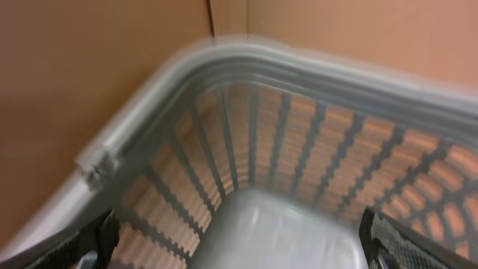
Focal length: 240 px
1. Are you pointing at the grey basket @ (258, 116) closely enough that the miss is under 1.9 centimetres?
No
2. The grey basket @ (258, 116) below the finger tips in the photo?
No
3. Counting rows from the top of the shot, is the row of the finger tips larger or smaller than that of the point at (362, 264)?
Smaller
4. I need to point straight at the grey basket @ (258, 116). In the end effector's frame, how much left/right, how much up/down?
Right: 21 millimetres / down: 28 millimetres
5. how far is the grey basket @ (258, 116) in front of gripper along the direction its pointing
About 183 millimetres
